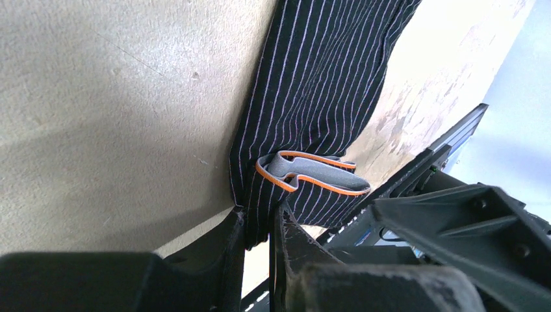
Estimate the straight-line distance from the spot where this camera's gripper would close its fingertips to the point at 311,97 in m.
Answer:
0.06

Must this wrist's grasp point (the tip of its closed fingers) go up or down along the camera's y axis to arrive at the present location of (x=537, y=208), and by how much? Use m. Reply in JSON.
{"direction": "down", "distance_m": 0.080}

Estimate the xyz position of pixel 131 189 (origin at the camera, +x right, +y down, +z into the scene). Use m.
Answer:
(-0.056, 0.012, 0.105)

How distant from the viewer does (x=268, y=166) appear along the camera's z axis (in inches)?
5.48

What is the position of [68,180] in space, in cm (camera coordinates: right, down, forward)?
(-6.7, 0.7, 8.7)

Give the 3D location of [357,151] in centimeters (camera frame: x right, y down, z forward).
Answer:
(6.7, -0.6, 23.9)

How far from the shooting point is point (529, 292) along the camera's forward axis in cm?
12.5

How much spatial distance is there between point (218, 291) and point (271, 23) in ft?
0.33

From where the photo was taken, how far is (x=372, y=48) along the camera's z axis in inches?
6.48

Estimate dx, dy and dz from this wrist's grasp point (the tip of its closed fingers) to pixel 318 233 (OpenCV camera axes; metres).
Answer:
(0.045, 0.047, 0.121)

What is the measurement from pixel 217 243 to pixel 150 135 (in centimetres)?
4.6

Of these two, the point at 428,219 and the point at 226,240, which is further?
the point at 428,219

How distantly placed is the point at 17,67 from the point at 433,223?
17.9 cm

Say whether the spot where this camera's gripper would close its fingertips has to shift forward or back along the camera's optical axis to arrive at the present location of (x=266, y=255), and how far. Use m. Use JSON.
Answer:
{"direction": "forward", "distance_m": 0.066}

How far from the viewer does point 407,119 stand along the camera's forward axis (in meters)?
0.29

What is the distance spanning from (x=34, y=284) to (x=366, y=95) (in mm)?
181

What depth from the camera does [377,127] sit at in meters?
0.24

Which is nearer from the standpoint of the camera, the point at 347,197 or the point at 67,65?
the point at 67,65

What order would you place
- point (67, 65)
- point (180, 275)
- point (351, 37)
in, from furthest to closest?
point (351, 37) → point (67, 65) → point (180, 275)

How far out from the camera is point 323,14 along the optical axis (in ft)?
0.42

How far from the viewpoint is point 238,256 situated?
90mm

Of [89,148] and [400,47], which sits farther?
[400,47]

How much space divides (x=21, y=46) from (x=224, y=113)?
65 millimetres

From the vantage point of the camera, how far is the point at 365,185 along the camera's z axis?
16.5 cm

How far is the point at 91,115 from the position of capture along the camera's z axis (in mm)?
83

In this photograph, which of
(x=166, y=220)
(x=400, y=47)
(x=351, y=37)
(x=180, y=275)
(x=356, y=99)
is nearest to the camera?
(x=180, y=275)

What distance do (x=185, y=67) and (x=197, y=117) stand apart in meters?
0.02
